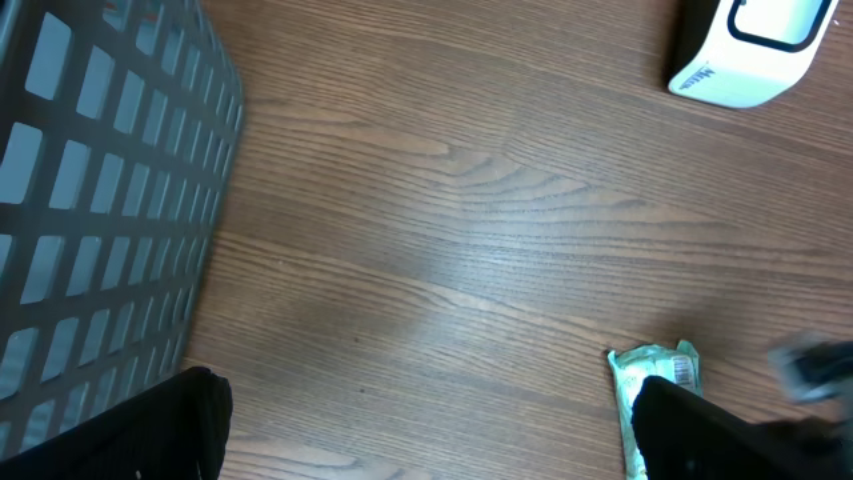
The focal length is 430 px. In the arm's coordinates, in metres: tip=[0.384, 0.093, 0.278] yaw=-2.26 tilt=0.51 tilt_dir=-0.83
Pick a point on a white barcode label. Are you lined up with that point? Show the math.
White barcode label: pixel (683, 366)
Where the gripper would land: (401, 295)
Gap right in the picture ≈ 0.248 m
Gap up in the picture ≈ -0.060 m
Picture right, in the arm's axes = (cos(yaw), sin(yaw)) = (cos(-2.26), sin(-2.26)) = (-0.636, -0.772)
Picture up, in the arm's axes = (-sin(yaw), cos(yaw)) = (0.772, -0.636)
Move = gap right * picture right + gap up * picture up = 0.248 * (-0.636, -0.772) + (-0.060) * (0.772, -0.636) = (-0.204, -0.153) m
Goal = tip + move = (0.384, 0.093) + (-0.204, -0.153) = (0.180, -0.060) m
Length of the move = sqrt((-0.204)^2 + (-0.153)^2) = 0.255 m
Lined up (within 0.02 m)? 0.255 >= 0.02, so no
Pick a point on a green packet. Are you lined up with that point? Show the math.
Green packet: pixel (649, 360)
Where the gripper would land: (401, 295)
Gap right in the picture ≈ 0.219 m
Gap up in the picture ≈ -0.057 m
Picture right, in the arm's axes = (cos(yaw), sin(yaw)) = (cos(-2.26), sin(-2.26)) = (-0.636, -0.772)
Picture up, in the arm's axes = (-sin(yaw), cos(yaw)) = (0.772, -0.636)
Move = gap right * picture right + gap up * picture up = 0.219 * (-0.636, -0.772) + (-0.057) * (0.772, -0.636) = (-0.183, -0.133) m
Goal = tip + move = (0.384, 0.093) + (-0.183, -0.133) = (0.201, -0.040) m
Length of the move = sqrt((-0.183)^2 + (-0.133)^2) = 0.226 m
Lined up (within 0.02 m)? 0.226 >= 0.02, so no
